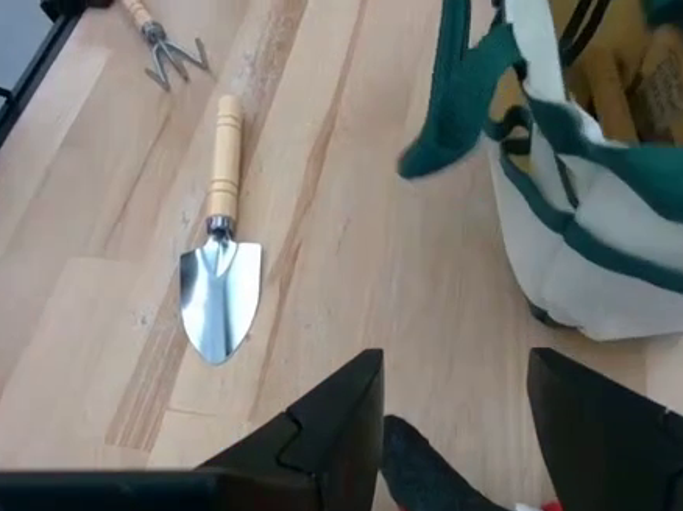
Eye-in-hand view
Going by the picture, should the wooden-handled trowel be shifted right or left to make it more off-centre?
left
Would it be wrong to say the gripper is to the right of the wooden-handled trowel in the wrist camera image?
no
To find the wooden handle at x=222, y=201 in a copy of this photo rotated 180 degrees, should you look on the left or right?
right
